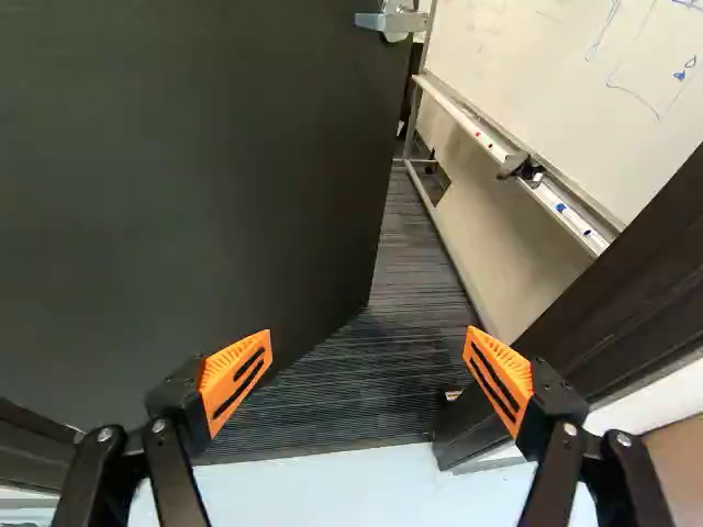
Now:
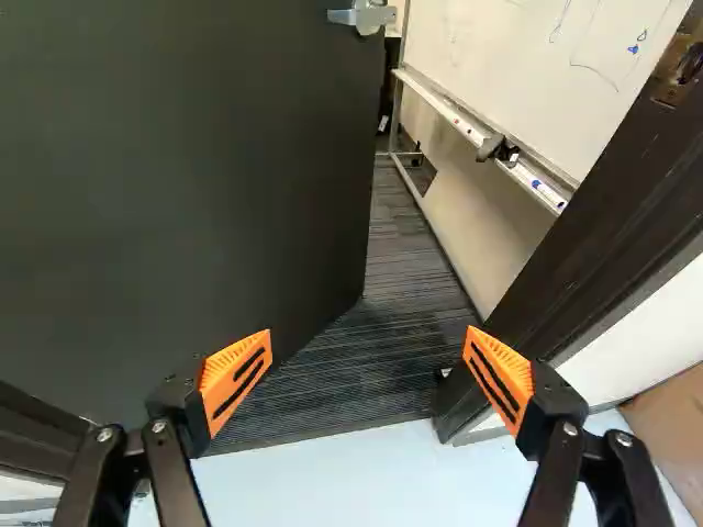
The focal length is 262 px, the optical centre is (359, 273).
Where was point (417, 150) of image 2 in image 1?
[432, 158]
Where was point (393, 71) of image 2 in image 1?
[414, 77]
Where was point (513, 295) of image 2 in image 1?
[536, 334]
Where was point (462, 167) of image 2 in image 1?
[479, 180]
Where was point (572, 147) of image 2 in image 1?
[603, 173]
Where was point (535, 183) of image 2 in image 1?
[560, 207]
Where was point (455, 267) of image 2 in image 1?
[464, 282]
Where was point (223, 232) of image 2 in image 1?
[230, 241]
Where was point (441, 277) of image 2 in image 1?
[449, 291]
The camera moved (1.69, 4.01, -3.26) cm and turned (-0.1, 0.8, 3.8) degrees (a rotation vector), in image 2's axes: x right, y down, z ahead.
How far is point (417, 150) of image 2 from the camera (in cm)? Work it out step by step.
Same point in image 1: (432, 158)
Lens distortion: small
Without the rotation = (432, 158) rotated by (0.1, -0.8, -3.8) degrees = (420, 153)
Shift in x = 420 - 417 = 3 px, too small to triangulate
Depth ~ 195.2 cm
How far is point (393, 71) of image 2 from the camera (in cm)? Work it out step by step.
Same point in image 1: (414, 77)
Lens distortion: small
Without the rotation = (414, 77) rotated by (0.1, -0.8, -3.8) degrees = (397, 74)
Shift in x = 397 - 393 = 4 px, too small to triangulate
Depth ~ 166.6 cm
